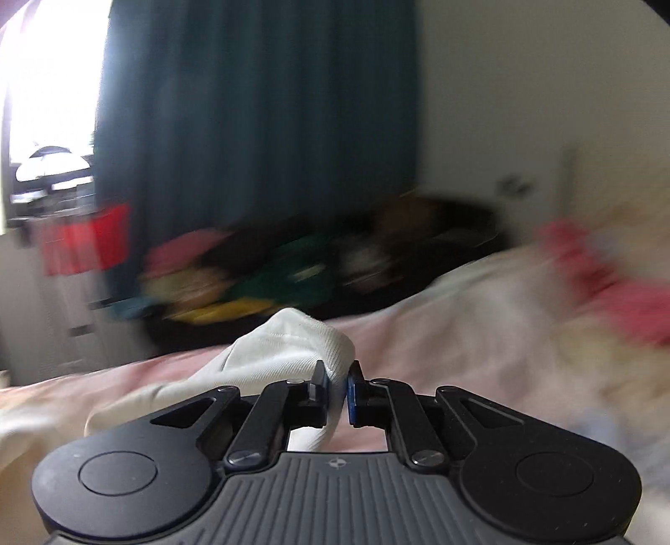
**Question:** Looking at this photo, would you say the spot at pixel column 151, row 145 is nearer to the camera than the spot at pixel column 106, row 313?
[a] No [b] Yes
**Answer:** [a]

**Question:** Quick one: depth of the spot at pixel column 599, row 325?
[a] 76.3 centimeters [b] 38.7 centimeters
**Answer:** [b]

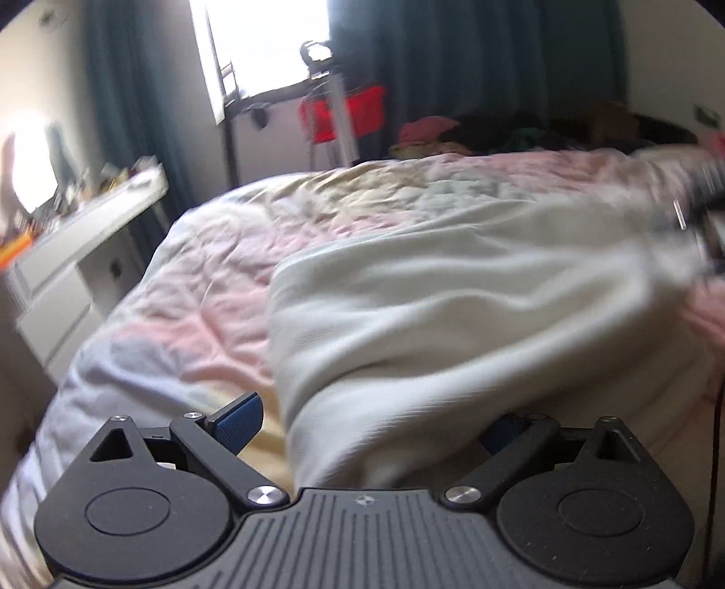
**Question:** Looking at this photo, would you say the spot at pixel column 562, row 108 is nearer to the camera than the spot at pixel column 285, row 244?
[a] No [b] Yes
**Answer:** [a]

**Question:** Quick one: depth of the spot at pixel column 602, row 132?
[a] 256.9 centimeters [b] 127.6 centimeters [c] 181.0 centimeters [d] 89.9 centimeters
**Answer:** [b]

